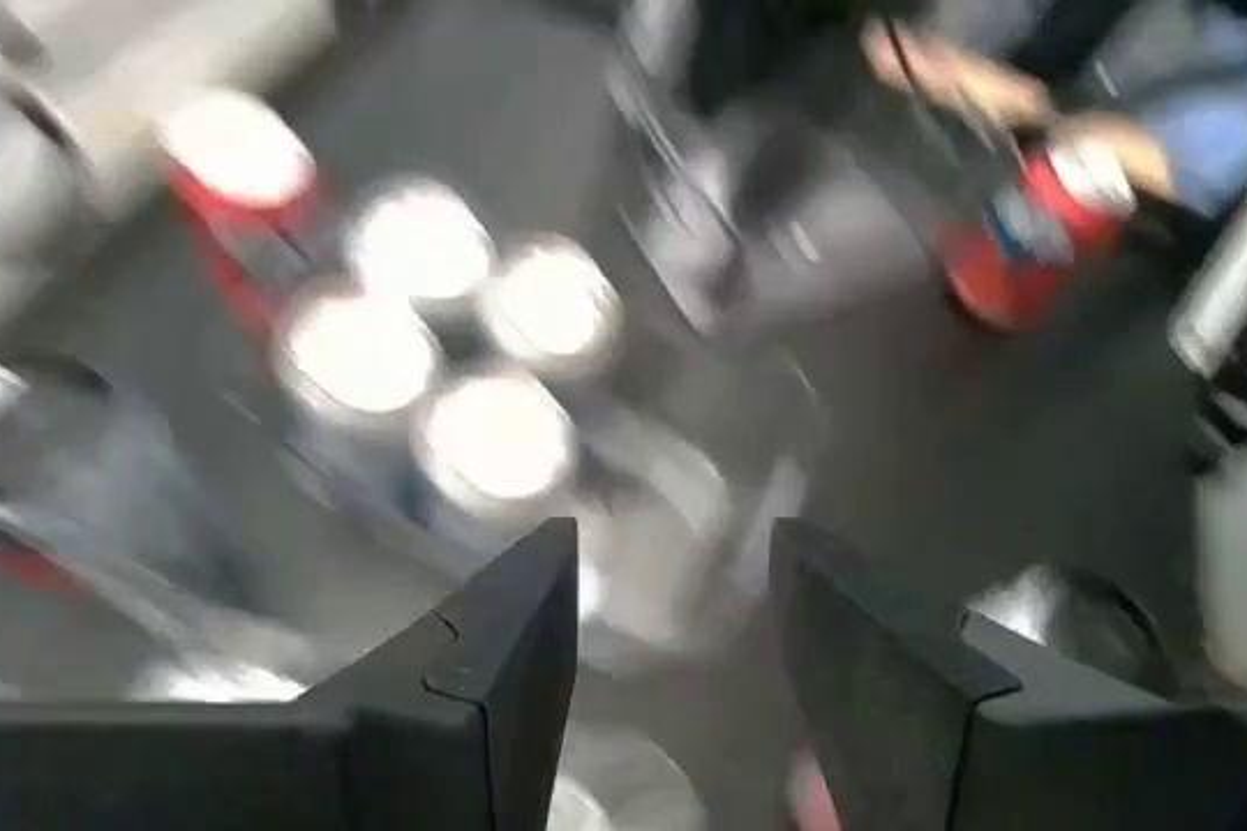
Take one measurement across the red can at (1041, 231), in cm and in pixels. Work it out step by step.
Real span: about 7.9 cm
Edge pixels: (999, 191), (1076, 265)
Span in the image = sqrt((1076 - 999)^2 + (265 - 191)^2) = 107 px
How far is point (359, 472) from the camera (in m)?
0.349
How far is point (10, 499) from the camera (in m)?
0.241
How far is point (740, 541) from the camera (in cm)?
45.5
